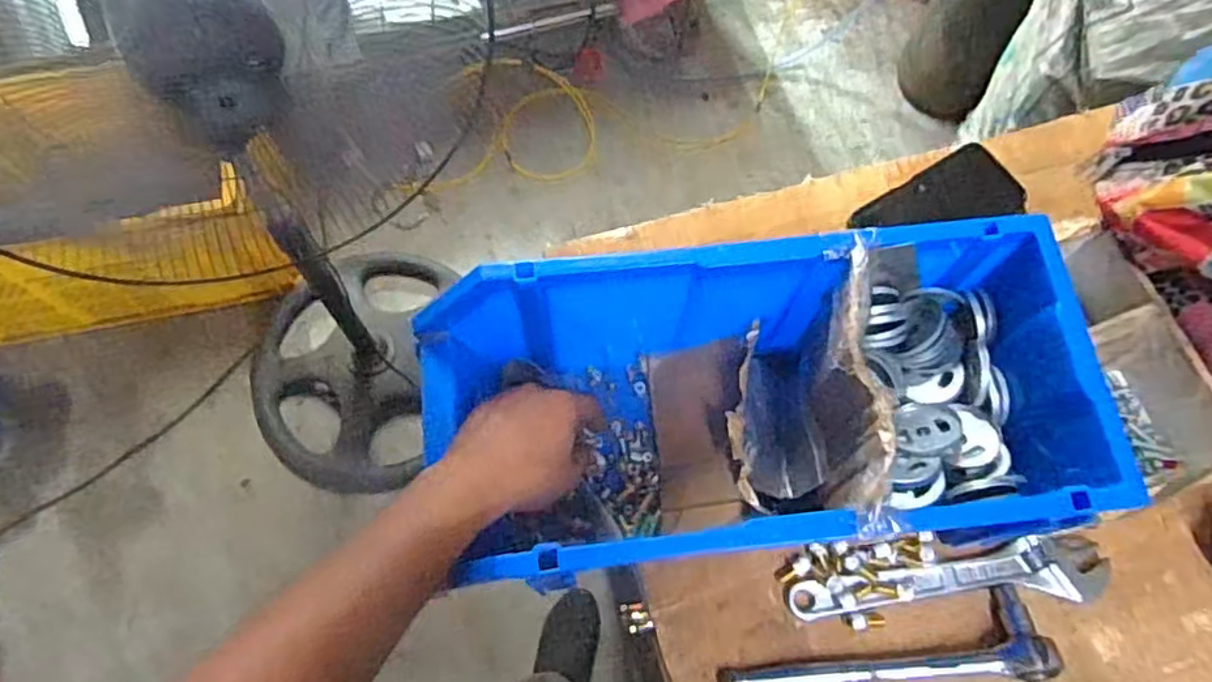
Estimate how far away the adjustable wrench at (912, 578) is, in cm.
58.4
